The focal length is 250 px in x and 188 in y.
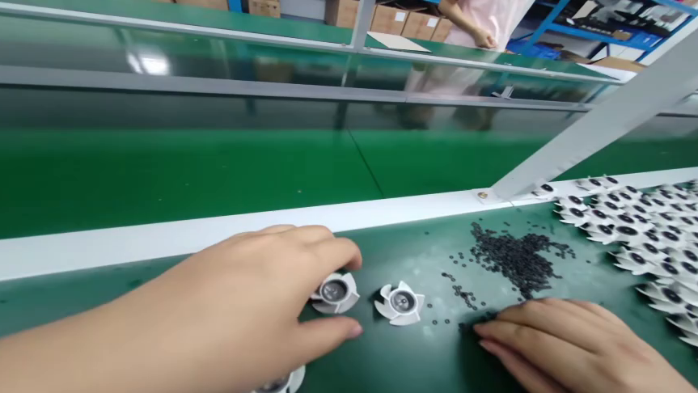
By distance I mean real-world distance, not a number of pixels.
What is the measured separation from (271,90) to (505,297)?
28.99 inches

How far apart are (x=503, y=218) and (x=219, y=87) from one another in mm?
783

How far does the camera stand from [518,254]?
25.8 centimetres

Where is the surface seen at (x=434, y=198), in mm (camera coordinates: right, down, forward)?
(104, 3, 297)

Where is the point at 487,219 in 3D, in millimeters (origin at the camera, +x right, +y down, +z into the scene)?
(162, 35, 288)

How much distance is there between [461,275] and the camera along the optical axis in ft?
0.77

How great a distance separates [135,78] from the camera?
0.66 m

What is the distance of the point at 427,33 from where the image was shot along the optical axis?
1.93 metres

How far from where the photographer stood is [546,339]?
156mm

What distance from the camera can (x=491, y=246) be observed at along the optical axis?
263mm

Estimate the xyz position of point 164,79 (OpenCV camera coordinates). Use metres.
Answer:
(-0.496, -0.420, 0.667)

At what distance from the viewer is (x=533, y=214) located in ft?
1.01

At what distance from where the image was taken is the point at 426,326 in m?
0.20

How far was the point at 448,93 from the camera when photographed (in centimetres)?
130.4
